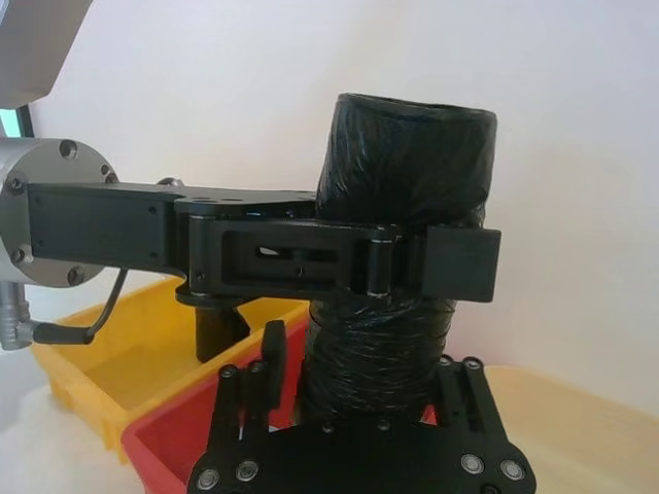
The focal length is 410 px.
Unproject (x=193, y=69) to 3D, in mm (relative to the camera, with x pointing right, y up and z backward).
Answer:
(-173, 222, -503)

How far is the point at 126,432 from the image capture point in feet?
0.959

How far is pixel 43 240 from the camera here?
0.132 m

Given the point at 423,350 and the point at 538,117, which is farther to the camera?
the point at 538,117

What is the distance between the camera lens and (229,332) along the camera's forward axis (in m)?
0.447

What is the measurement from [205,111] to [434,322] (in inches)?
18.94

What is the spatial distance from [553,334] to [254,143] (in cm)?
37.5

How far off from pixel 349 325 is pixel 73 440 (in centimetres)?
37.2

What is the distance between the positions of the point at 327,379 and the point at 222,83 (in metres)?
0.448

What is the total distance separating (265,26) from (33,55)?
1.067 ft

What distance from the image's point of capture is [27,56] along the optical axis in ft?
0.483

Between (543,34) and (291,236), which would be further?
(543,34)

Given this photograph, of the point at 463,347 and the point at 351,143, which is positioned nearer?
the point at 351,143

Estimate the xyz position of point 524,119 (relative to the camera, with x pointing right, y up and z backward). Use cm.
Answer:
(15.3, 10.1, -31.9)

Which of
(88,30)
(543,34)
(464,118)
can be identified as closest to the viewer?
(464,118)

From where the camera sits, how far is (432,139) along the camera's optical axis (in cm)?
9.7

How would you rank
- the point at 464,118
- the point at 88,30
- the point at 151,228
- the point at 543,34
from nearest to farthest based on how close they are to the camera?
the point at 464,118 < the point at 151,228 < the point at 543,34 < the point at 88,30

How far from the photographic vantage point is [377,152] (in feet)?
0.326

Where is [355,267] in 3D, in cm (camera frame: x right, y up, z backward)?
(0.6, -0.5, -10.2)

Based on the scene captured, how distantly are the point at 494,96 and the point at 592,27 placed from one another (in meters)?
0.075

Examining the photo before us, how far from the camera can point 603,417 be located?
1.140ft

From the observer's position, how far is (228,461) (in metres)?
0.102

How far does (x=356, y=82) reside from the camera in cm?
38.9
